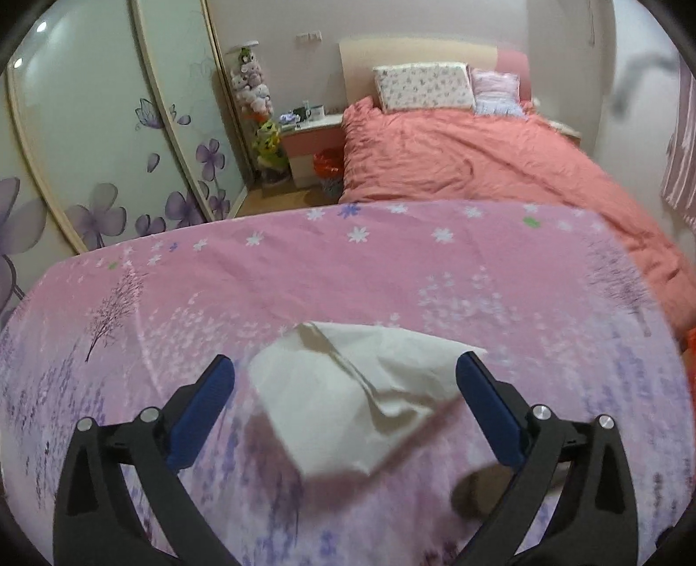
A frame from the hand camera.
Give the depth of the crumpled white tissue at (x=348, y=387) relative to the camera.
Approx. 11.8 centimeters.
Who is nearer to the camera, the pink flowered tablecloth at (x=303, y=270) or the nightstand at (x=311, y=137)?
The pink flowered tablecloth.
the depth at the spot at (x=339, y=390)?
Approx. 11.8 centimeters.
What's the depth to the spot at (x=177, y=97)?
Approx. 101.3 centimeters.
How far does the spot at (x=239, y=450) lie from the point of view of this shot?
Approx. 13.6 centimeters.
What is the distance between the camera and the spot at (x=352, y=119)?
Approx. 138.9 centimeters.
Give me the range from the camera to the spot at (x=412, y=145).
Approx. 105.7 centimeters.
